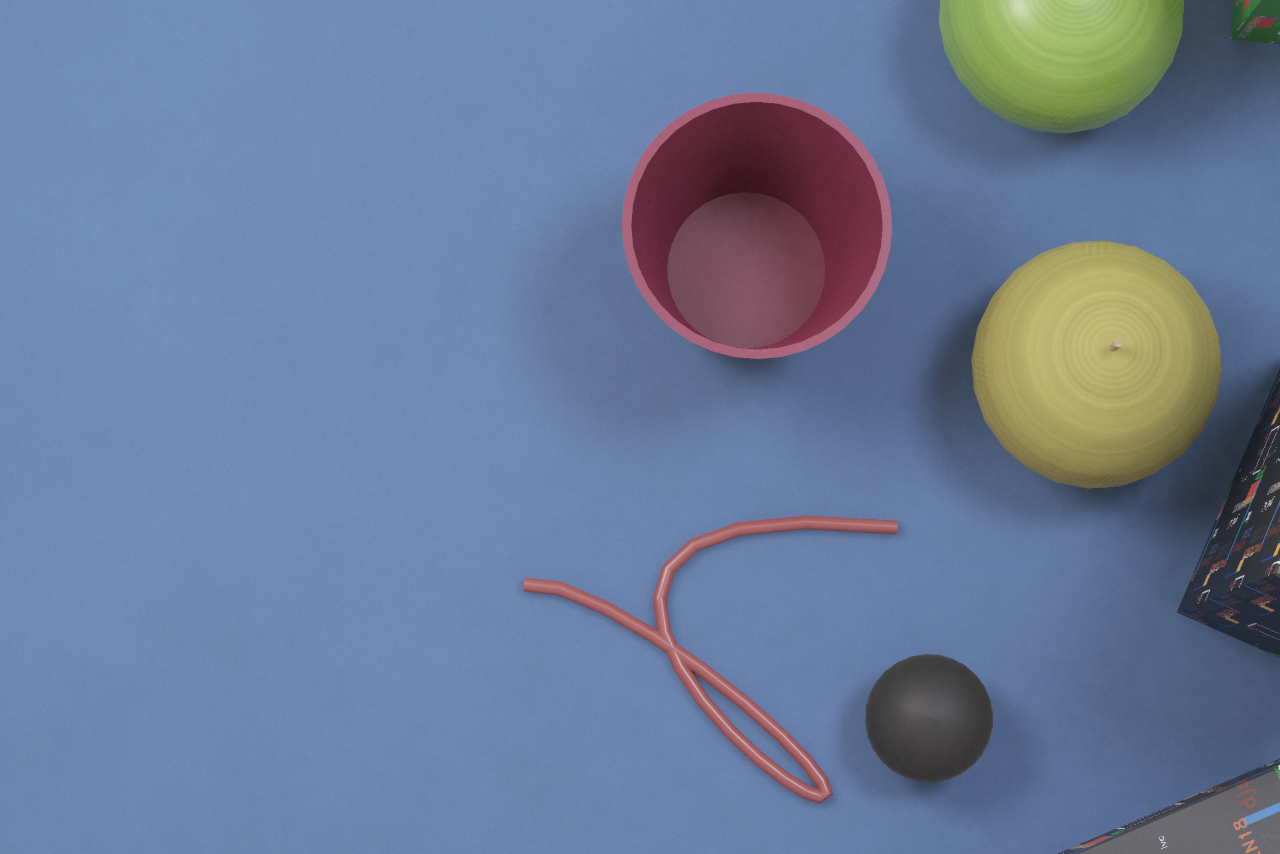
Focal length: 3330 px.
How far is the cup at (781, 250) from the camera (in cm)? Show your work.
Real size ≈ 8.6 cm
Endpoints: (662, 131), (851, 320)
Apparent size = √((851 - 662)² + (320 - 131)²) = 267 px
Distance = focal length · real size / apparent size = 3330 · 8.6 / 267 = 107.3 cm
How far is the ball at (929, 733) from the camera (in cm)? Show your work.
Real size ≈ 4.2 cm
Endpoints: (929, 654), (929, 781)
Apparent size = 781 - 654 = 127 px
Distance = focal length · real size / apparent size = 3330 · 4.2 / 127 = 110.1 cm
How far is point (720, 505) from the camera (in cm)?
114.4
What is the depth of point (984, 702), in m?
1.10
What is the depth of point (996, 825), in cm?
113.1
